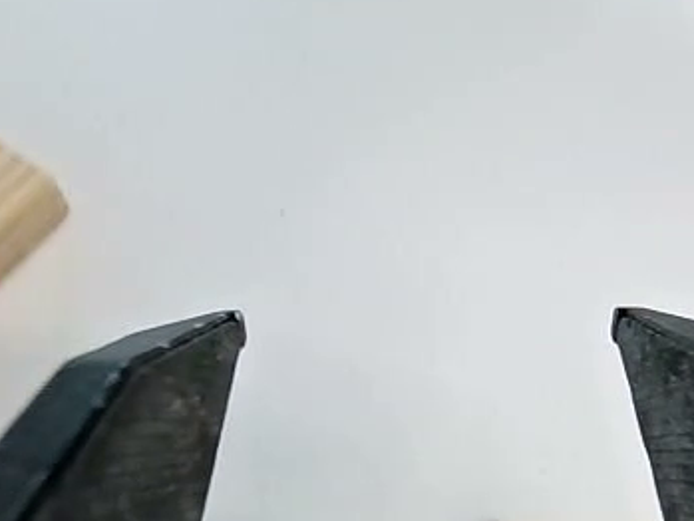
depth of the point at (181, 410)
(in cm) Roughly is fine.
8
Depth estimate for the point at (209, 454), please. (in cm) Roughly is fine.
9
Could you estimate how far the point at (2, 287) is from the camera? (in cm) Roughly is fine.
16
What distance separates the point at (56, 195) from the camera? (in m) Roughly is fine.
0.17
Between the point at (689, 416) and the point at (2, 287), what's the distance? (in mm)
156
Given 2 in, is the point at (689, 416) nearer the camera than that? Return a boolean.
False
